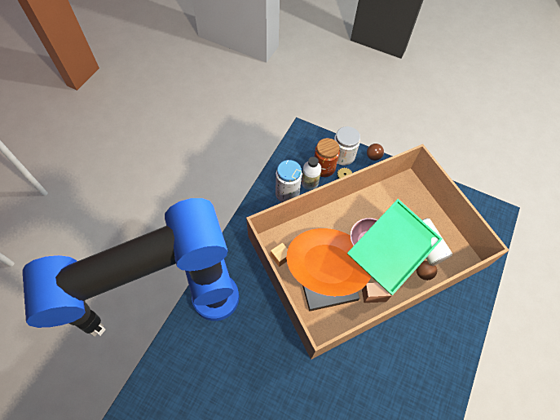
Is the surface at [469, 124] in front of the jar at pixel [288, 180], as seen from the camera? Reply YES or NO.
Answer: NO
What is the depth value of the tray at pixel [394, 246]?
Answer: 43.7 in
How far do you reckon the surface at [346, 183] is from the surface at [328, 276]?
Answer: 11.6 in
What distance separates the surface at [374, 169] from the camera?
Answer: 49.1 in
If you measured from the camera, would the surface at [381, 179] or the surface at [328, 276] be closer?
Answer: the surface at [328, 276]
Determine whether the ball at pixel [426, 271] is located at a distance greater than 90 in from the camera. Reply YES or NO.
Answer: NO
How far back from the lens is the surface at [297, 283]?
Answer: 46.0 in
